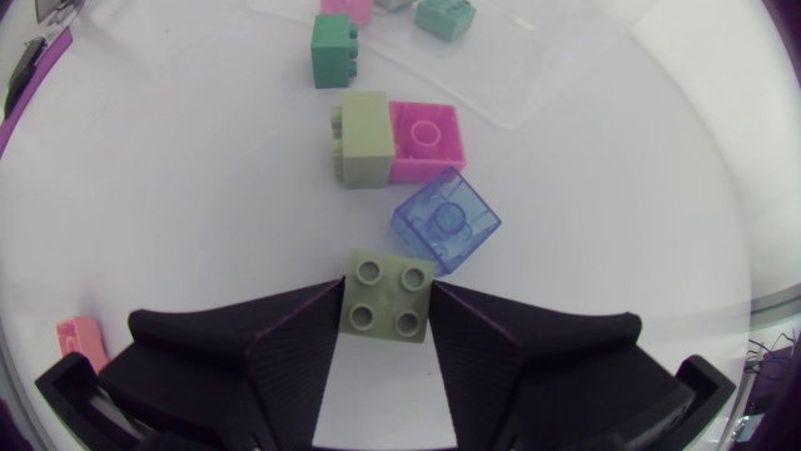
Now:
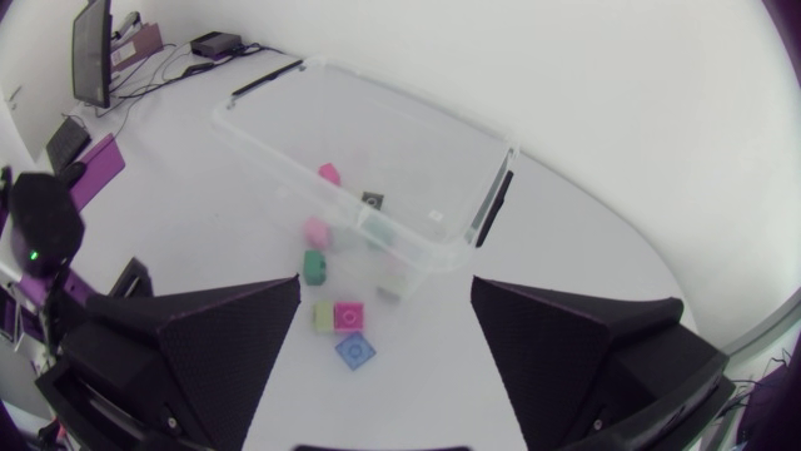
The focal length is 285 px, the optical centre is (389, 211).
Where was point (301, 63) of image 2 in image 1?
out of view
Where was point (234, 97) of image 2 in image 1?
out of view
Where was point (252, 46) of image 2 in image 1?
out of view
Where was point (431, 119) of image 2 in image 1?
out of view
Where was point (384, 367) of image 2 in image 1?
[499, 262]
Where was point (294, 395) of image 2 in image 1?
hidden
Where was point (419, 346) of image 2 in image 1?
[554, 214]
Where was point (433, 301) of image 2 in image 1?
[558, 133]
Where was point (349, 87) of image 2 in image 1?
out of view
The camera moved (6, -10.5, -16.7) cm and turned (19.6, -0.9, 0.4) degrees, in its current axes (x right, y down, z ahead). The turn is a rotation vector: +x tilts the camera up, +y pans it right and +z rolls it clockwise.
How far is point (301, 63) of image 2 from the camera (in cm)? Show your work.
In image 1: out of view, so can't triangulate
Estimated depth ≈ 31.2 cm
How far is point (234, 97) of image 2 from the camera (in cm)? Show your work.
In image 1: out of view, so can't triangulate
Estimated depth ≈ 25.7 cm
